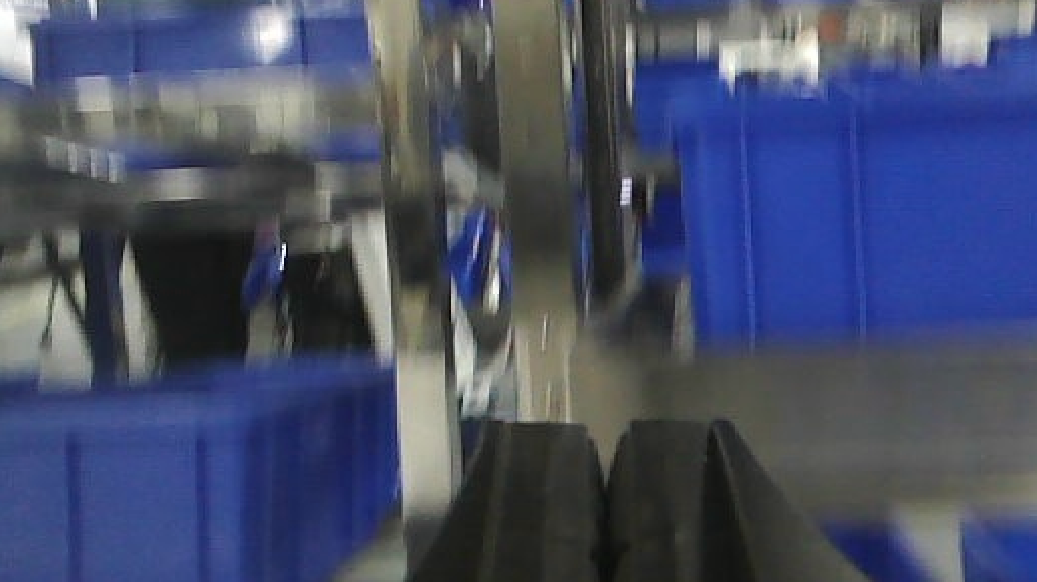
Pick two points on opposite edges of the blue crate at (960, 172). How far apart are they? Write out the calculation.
True span ~ 15.2 cm
Endpoints: (953, 75), (972, 326)
Apparent span = sqrt((972 - 953)**2 + (326 - 75)**2) = 252 px
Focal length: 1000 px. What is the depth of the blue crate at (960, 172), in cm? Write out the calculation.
Depth = focal length * true span / apparent span = 1000 * 15.2 / 252 = 60.3 cm
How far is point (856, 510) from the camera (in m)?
0.596
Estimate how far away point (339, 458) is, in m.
0.921
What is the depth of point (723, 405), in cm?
60.3
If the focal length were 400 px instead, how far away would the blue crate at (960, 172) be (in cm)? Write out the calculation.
Depth = focal length * true span / apparent span = 400 * 15.2 / 252 = 24.1 cm
